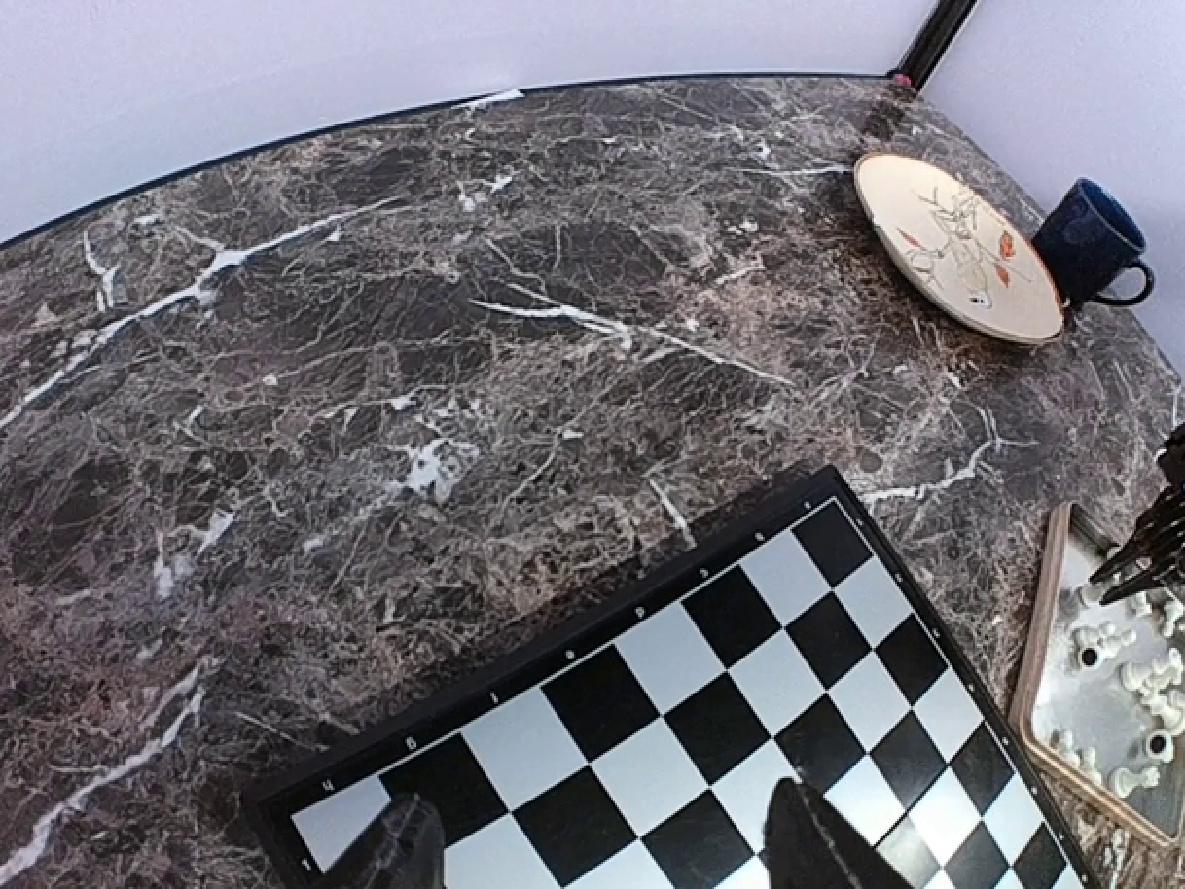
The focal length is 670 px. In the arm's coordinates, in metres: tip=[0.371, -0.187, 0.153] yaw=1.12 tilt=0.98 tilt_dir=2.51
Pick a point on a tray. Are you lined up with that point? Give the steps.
Tray: at (1059, 695)
Spot straight below the gripper: (509, 825)
Offset right in the picture ≈ 0.292 m
Offset up in the picture ≈ 0.037 m
Picture right, in the arm's axes = (cos(yaw), sin(yaw)) = (cos(1.12), sin(1.12)) = (0.436, 0.900)
Picture up, in the arm's axes = (-sin(yaw), cos(yaw)) = (-0.900, 0.436)
Move = offset right · picture right + offset up · picture up = 0.292 · (0.436, 0.900) + 0.037 · (-0.900, 0.436) = (0.094, 0.279) m
Target = tip + move = (0.371, -0.187) + (0.094, 0.279) = (0.465, 0.092) m
Distance to move = √(0.094² + 0.279²) = 0.294 m
Lined up (within 0.02 m)? 0.294 ≥ 0.02, so no
